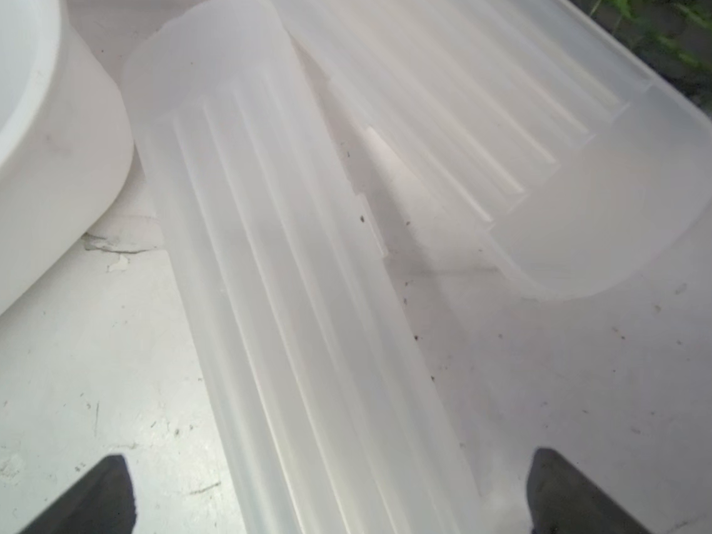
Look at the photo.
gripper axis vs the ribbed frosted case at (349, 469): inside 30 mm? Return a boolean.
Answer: False
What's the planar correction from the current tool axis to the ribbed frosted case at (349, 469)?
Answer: Right 9 mm / down 51 mm
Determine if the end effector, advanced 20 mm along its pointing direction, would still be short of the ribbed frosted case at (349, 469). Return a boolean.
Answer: True
